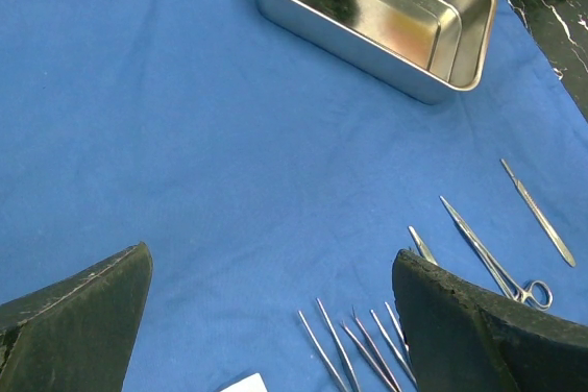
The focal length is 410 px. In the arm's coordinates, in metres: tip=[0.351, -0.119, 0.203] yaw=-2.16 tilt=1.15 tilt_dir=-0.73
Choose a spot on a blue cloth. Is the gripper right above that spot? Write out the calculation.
Blue cloth: pixel (129, 105)
Spot straight below the gripper: (199, 288)
Error right in the picture ~ -0.065 m
Error up in the picture ~ 0.146 m
Picture right, in the arm's axes = (cos(yaw), sin(yaw)) = (cos(-2.16), sin(-2.16)) = (-0.556, -0.831)
Picture up, in the arm's axes = (-sin(yaw), cos(yaw)) = (0.831, -0.556)
Move = error right * picture right + error up * picture up = -0.065 * (-0.556, -0.831) + 0.146 * (0.831, -0.556) = (0.157, -0.027) m
Goal = tip + move = (0.351, -0.119) + (0.157, -0.027) = (0.508, -0.146) m
Length of the move = sqrt(0.157**2 + (-0.027)**2) = 0.159 m
Lined up (within 0.02 m)? 0.159 >= 0.02, so no
